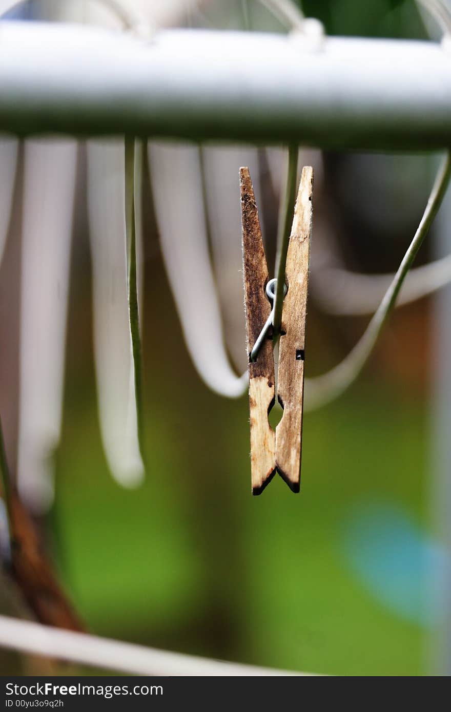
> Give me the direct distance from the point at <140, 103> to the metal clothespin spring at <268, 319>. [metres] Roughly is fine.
0.06 metres
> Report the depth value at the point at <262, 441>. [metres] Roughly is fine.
0.21 metres
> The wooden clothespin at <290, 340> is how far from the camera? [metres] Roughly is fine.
0.21 metres
